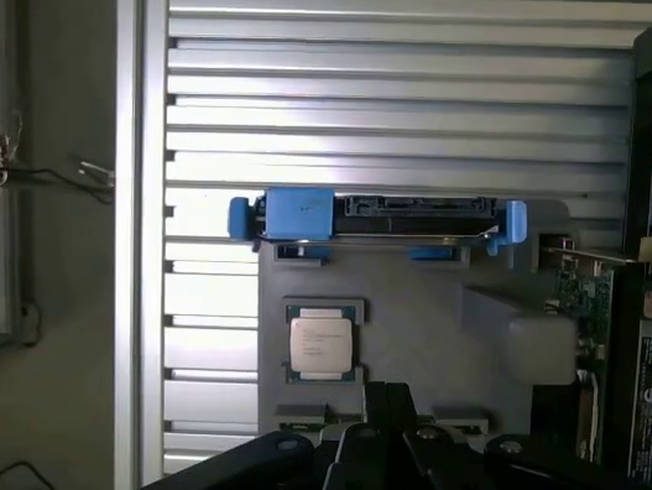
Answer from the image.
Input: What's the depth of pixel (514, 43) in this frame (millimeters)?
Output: 339 mm
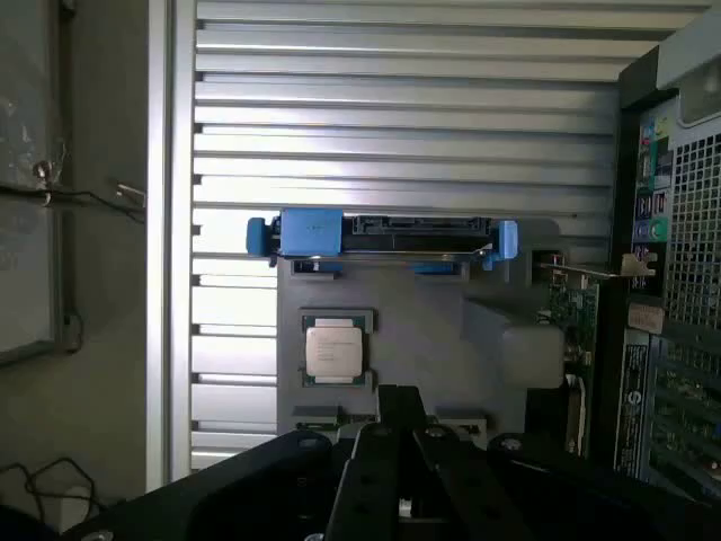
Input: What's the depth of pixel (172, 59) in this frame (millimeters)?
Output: 348 mm
